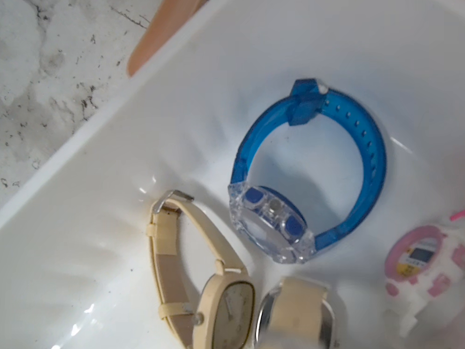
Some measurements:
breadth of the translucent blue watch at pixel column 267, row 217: 6.0 centimeters
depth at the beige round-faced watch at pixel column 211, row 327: 11.5 centimeters
